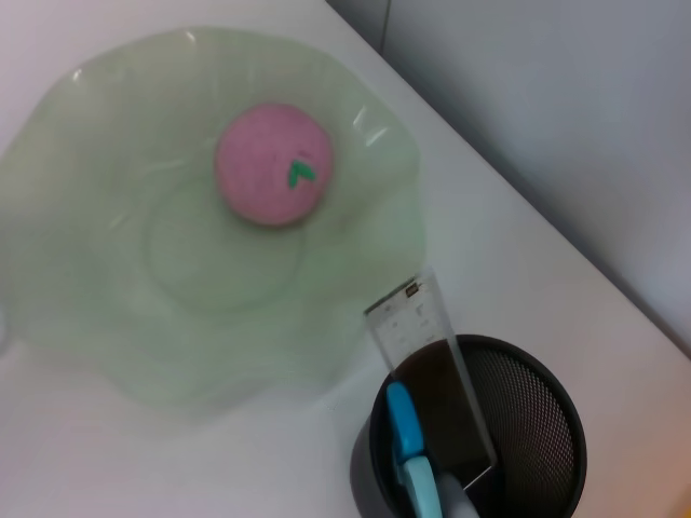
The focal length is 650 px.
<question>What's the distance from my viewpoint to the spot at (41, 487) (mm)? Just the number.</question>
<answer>320</answer>
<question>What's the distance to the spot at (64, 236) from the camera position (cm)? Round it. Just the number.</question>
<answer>35</answer>
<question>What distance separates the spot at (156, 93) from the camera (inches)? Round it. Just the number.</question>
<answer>15</answer>
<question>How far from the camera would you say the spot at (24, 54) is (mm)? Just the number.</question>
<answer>424</answer>
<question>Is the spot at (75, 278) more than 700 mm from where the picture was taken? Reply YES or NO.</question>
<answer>NO</answer>
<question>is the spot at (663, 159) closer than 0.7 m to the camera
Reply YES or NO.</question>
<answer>YES</answer>
